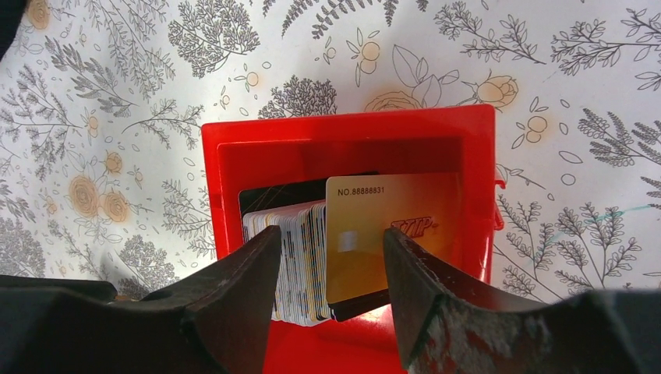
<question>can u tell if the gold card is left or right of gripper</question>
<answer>Right</answer>
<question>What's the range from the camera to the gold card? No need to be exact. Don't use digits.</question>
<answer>One hundred fifty-nine millimetres</answer>
